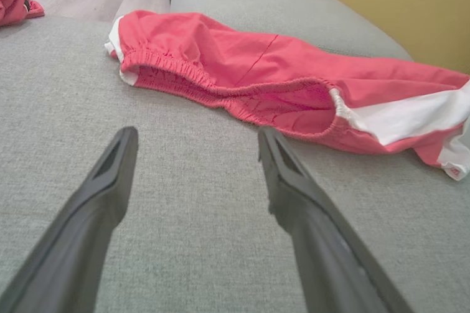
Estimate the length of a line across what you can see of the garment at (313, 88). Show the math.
True size ~ 32.9 cm
Edges: (109, 35), (466, 128)
Size in pixels = sqrt((466 - 109)**2 + (128 - 35)**2) = 369 px
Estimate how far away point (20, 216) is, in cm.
16.0
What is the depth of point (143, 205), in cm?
17.9
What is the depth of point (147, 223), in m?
0.171
